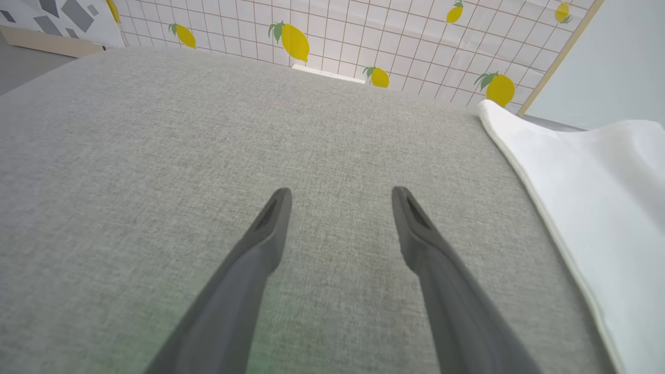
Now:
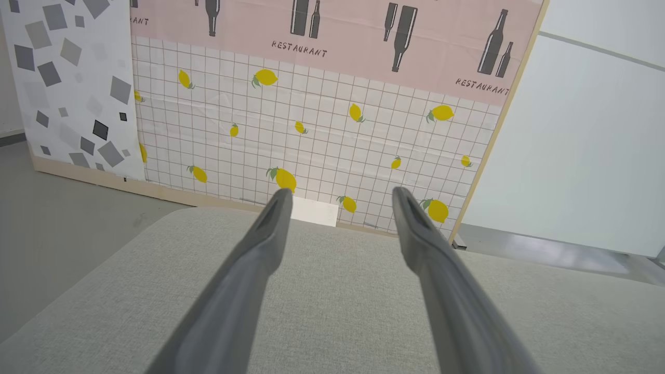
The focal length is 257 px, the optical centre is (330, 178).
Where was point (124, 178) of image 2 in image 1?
[103, 47]
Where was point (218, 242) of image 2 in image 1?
[138, 85]
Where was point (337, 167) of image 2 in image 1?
[366, 20]
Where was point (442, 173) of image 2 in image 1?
[522, 33]
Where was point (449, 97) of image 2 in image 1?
out of view
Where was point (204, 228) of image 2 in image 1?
[126, 67]
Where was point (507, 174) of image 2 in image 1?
[605, 47]
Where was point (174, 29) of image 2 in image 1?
out of view
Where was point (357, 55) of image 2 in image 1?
out of view
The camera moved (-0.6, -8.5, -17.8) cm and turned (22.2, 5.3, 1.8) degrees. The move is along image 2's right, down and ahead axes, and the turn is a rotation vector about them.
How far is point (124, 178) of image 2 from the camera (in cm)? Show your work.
Same point in image 1: (103, 47)
Lens distortion: too large to triangulate
Depth by eye ~ 100.2 cm
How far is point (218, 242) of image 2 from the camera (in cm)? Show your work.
Same point in image 1: (138, 85)
Lens distortion: small
With the camera's turn undone = (138, 85) rotated by (-22.2, -5.3, -1.8) degrees = (110, 192)
Shift in x = 110 - 218 = -108 px
Pixels from centre = 110 - 330 = -220 px
Depth = (focal length * move right - pixels from centre * move ahead) / shift = (257 * (-0.6) - (-220) * (-17.8)) / (-108) = (-154.2 - 3916) / (-108) = -4070.2 / (-108) = 37.7 cm
